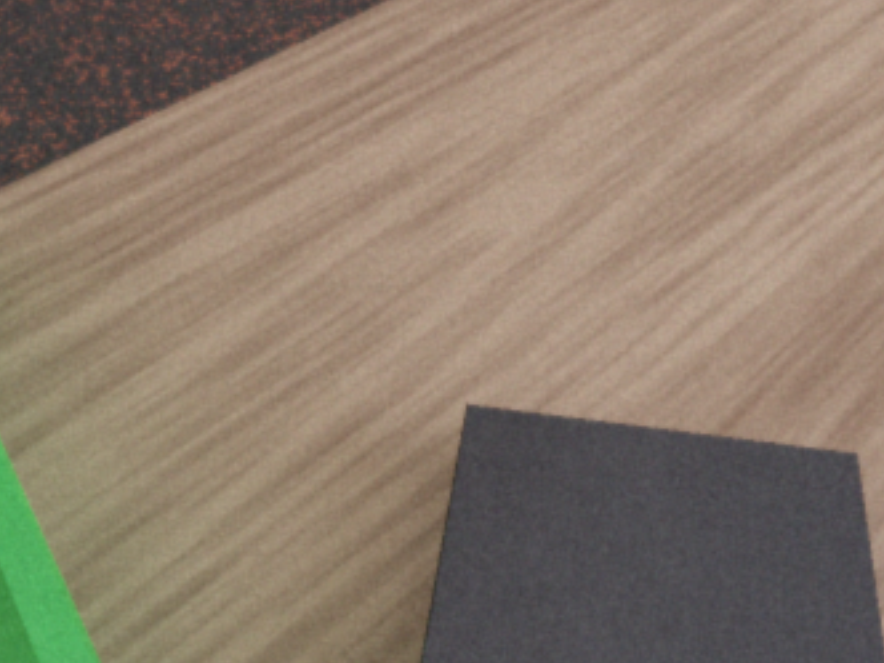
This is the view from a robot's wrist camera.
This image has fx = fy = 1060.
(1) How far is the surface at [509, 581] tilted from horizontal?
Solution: 0°.
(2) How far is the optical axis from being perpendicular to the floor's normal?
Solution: 47°.
